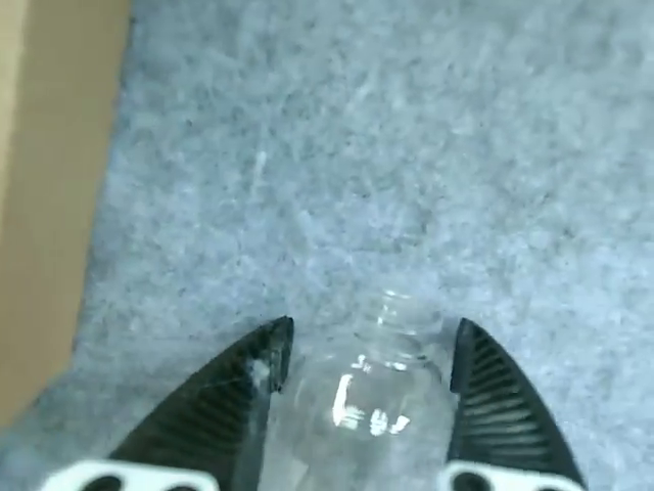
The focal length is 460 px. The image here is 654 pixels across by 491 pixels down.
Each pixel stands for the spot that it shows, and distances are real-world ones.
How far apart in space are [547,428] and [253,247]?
2.96 inches

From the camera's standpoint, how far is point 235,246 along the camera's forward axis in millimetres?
116

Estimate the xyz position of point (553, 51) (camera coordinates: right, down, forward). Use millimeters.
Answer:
(51, -46, 109)

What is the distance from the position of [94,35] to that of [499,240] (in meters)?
0.10

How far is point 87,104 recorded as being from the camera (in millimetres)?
91

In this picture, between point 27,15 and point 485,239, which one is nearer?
point 27,15

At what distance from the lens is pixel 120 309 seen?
11.9 centimetres

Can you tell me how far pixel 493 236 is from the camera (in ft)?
0.39

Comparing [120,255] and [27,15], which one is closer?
[27,15]

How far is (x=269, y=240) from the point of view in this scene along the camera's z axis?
0.12 metres

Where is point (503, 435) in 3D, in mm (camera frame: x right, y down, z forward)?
(30, 34, 84)

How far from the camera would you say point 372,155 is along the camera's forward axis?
0.11 meters

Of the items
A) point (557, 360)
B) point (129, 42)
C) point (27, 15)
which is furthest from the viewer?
point (557, 360)

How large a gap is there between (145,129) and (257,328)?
0.179ft

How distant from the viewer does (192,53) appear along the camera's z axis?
10.7 centimetres

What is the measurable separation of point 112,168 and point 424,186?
76mm

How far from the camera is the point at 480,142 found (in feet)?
0.37

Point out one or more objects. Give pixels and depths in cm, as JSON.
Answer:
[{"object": "held bottle", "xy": [383, 400], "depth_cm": 12.8}]
